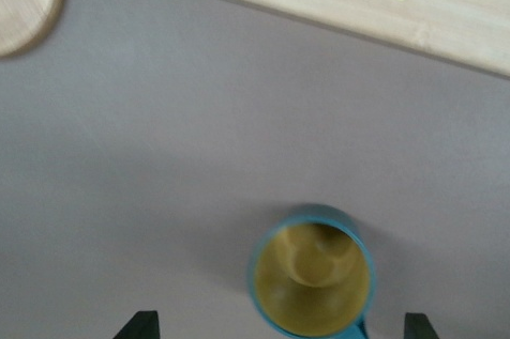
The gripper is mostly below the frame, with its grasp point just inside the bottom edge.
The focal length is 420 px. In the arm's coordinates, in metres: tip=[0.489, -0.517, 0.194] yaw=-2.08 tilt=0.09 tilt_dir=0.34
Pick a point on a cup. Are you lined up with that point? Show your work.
Cup: pixel (310, 274)
Spot straight below the gripper: (311, 244)
Error right in the image ≈ -0.001 m
Error up in the image ≈ -0.026 m
Image right, in the arm's axes = (cos(yaw), sin(yaw)) = (cos(-2.08), sin(-2.08)) = (-0.487, -0.873)
Image up, in the arm's axes = (-sin(yaw), cos(yaw)) = (0.873, -0.487)
Move = error right × image right + error up × image up = -0.001 × (-0.487, -0.873) + (-0.026) × (0.873, -0.487) = (-0.022, 0.014) m
New position = tip + move = (0.489, -0.517) + (-0.022, 0.014) = (0.467, -0.503) m
Distance to move = √((-0.022)² + 0.014²) = 0.026 m
Lined up (within 0.02 m)? 0.026 ≥ 0.02, so no
